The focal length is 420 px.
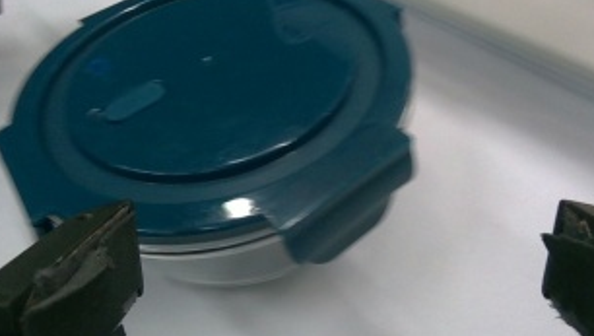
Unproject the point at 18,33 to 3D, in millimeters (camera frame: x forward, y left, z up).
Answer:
(324, 209, 100)

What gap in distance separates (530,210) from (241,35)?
146 millimetres

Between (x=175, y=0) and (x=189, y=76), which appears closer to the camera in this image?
(x=189, y=76)

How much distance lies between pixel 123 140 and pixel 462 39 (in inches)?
8.53

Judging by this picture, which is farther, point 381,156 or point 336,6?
point 336,6

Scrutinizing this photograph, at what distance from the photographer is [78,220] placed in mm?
77

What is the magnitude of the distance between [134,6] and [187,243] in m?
0.122

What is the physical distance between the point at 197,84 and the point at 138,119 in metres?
0.024

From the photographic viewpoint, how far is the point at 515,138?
212 millimetres

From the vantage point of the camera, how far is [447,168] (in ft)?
0.673

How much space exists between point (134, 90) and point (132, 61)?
0.019 meters

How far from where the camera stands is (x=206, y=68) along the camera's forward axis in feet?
0.526

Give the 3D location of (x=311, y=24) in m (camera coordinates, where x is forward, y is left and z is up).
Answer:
(0.170, -0.006, 0.057)

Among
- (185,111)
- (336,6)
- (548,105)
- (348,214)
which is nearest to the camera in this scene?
(348,214)

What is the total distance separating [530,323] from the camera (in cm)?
15.5

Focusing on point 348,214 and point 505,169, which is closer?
point 348,214

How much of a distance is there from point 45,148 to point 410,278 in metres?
0.145

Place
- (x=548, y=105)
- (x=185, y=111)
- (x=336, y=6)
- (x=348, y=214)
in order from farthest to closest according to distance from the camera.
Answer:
1. (x=548, y=105)
2. (x=336, y=6)
3. (x=185, y=111)
4. (x=348, y=214)

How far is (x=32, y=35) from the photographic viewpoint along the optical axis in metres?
0.321

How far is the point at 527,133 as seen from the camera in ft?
0.702

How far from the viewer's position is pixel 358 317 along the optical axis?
0.163 m

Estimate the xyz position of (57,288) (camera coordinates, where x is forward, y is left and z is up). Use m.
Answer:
(0.062, 0.036, -0.018)

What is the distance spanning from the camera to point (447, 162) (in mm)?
207
